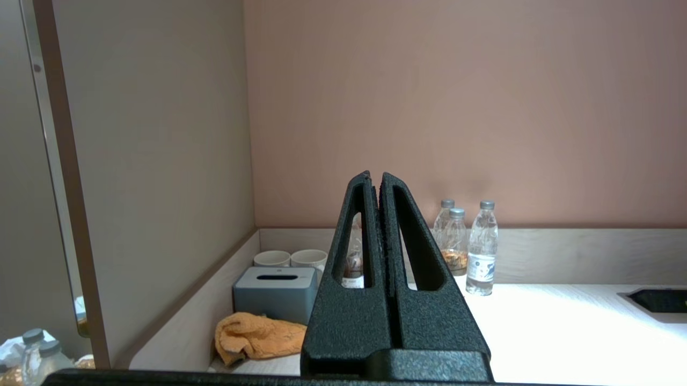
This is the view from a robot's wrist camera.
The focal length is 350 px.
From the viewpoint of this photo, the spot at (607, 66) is 0.795 m away.
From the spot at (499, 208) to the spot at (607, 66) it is 0.402 m.
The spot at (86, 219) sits 0.354 m from the camera.
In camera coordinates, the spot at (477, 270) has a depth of 0.832 m.
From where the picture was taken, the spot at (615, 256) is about 0.875 m away.
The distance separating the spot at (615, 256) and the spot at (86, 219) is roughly 1.090 m.
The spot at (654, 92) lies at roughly 0.806 m from the camera.
